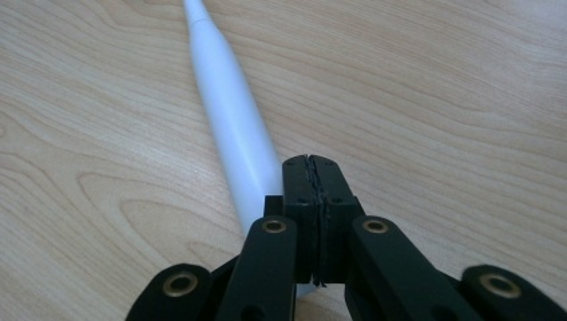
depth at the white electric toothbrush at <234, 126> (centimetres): 13.7
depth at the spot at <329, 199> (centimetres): 7.8
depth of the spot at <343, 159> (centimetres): 14.3
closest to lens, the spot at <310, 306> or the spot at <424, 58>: spot at <310, 306>
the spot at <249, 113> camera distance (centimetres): 14.2
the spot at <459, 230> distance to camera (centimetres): 12.7
